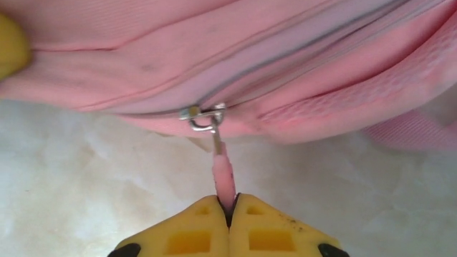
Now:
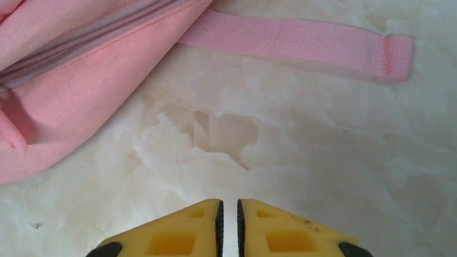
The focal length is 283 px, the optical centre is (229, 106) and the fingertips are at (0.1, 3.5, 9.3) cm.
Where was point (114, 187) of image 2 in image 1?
[67, 184]
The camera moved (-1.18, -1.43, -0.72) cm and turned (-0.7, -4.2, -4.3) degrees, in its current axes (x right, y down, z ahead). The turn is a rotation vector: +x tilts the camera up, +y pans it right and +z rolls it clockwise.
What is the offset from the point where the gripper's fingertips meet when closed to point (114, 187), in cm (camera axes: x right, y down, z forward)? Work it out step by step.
Same point in image 1: (67, 184)
Lens distortion: small
With the camera's turn undone = (67, 184) rotated by (0.7, 4.2, 4.3) degrees = (89, 166)
Parallax in x = 89 − 114 = -25 px
Pixels from centre = 89 − 229 = -140 px
Depth = (focal length × move right − pixels from centre × move ahead) ÷ parallax = (283 × (-1.18) − (-140) × (-0.72)) ÷ (-25) = (-333.94 − 100.8) ÷ (-25) = -434.74 ÷ (-25) = 17.4 cm
Right of the camera = (x − centre x) × depth ÷ focal length = (114 − 229) × 17.4 ÷ 283 = -7.1 cm
Down from the camera = (y − centre y) × depth ÷ focal length = (187 − 106) × 17.4 ÷ 283 = 5.0 cm
From the fingertips = (right, down, depth) − fingertips = (-7.1, 5.0, 17.4) − (0.1, 3.5, 9.3) = (-7.2, 1.5, 8.1) cm
Between the fingers? no
